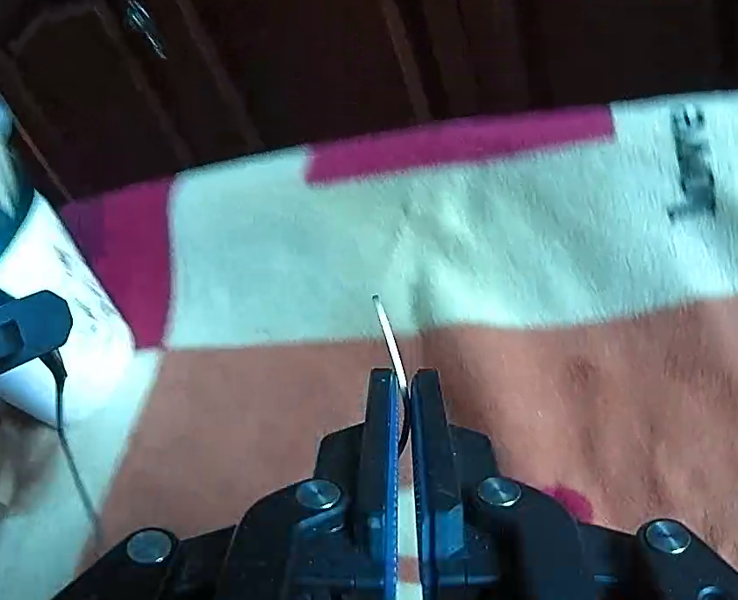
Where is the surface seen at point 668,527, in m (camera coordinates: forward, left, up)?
(0.068, -0.045, -0.036)

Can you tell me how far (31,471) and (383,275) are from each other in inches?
10.10

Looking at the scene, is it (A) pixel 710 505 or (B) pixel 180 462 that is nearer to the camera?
(A) pixel 710 505

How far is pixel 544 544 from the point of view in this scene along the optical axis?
0.226ft

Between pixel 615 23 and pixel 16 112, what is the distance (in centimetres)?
99.8

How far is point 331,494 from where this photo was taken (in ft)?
0.269

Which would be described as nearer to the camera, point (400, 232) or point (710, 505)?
point (710, 505)

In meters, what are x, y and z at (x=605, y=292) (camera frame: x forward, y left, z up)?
(0.230, -0.107, 0.002)

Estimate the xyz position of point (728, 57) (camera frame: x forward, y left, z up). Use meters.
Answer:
(0.534, -0.465, 0.304)

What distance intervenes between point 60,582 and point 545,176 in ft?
1.078

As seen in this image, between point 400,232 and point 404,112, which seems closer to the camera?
point 400,232

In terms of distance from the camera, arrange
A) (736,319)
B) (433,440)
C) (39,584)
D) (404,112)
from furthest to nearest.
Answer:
(404,112)
(39,584)
(736,319)
(433,440)

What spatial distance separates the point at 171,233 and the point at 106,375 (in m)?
0.097

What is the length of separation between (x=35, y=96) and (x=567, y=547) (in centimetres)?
101.2

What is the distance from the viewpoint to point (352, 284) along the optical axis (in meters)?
0.278

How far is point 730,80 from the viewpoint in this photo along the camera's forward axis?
1.831ft

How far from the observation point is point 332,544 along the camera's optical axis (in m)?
0.075

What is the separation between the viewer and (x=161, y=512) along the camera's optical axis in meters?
0.244

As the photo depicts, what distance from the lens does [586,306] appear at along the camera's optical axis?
0.232 meters

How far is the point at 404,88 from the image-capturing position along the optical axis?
680 mm

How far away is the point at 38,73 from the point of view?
73.2 centimetres

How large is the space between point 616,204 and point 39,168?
1049 mm

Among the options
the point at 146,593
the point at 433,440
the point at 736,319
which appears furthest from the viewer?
the point at 736,319
